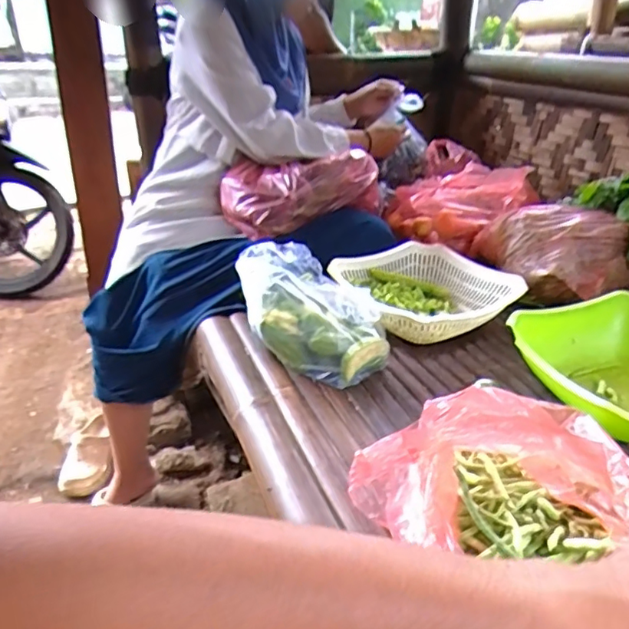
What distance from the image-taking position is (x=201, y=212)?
120.3 centimetres

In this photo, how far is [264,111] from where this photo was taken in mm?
1143

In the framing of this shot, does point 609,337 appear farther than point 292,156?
No

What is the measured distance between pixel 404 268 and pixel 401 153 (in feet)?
1.28

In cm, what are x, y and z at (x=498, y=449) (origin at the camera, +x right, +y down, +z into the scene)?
(21.1, 15.6, 63.9)

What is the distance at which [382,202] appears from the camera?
1.28 meters

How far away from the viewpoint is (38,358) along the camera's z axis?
1.90 metres

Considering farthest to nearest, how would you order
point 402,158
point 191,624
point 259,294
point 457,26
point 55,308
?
point 55,308
point 457,26
point 402,158
point 259,294
point 191,624

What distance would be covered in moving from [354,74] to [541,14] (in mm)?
941

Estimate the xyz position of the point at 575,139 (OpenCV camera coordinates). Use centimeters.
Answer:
(61.9, -41.5, 131.5)

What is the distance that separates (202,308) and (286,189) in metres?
0.28

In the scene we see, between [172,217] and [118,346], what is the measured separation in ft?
0.99

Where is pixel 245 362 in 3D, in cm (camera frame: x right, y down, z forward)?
(-11.2, 7.7, 89.6)

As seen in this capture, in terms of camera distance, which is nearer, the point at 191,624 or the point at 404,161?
the point at 191,624

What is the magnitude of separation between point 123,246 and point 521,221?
2.657 ft

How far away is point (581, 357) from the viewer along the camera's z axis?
874 millimetres

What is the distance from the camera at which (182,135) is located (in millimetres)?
1247

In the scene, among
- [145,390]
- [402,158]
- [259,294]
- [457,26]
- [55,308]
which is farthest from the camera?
[55,308]

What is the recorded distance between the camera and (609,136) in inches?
48.55

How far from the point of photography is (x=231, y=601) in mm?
172

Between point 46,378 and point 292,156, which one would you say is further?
point 46,378

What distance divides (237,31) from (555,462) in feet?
3.03

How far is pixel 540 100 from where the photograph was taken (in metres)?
1.38
